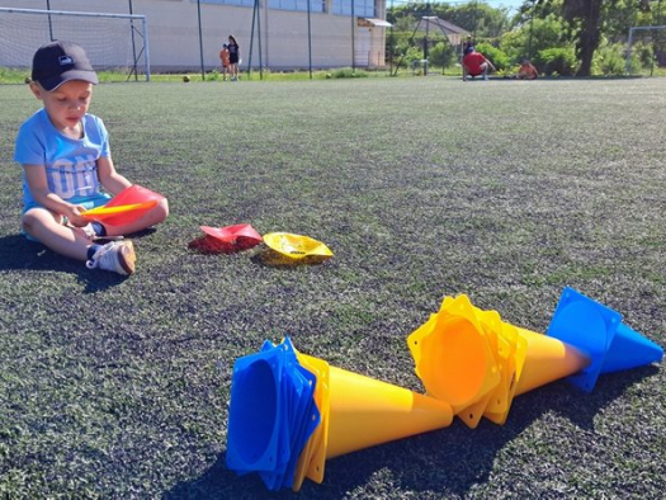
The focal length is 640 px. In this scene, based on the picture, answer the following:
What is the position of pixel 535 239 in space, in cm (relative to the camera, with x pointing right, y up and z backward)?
(96, 5, -309)

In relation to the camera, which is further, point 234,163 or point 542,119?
point 542,119

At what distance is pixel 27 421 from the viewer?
61.0 inches

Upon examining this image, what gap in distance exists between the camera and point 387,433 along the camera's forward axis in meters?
1.51

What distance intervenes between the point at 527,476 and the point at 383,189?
9.59 feet

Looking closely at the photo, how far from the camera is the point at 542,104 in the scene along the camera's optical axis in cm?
1100

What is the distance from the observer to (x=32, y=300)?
7.59 ft

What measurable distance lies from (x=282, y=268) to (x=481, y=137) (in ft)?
14.8

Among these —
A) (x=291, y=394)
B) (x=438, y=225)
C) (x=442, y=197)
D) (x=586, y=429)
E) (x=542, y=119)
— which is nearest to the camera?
(x=291, y=394)

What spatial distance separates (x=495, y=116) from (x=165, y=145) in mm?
4790

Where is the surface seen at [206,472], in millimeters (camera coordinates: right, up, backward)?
(-277, -487, -1394)

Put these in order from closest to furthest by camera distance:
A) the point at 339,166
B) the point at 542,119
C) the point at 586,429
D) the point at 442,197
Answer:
the point at 586,429, the point at 442,197, the point at 339,166, the point at 542,119

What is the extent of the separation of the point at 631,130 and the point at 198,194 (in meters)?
5.20

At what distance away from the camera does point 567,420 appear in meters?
1.62

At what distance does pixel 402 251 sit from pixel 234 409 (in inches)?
64.1

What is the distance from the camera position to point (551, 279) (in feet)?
8.37

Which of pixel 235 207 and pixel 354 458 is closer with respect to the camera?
pixel 354 458

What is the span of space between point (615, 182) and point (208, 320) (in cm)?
329

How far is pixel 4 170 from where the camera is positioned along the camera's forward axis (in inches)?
191

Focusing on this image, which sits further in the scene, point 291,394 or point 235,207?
point 235,207

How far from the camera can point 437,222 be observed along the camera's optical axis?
3.39 meters

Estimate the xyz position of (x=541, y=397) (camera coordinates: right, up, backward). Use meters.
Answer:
(0.55, -0.39, -1.73)

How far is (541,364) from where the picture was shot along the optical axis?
1.70 m
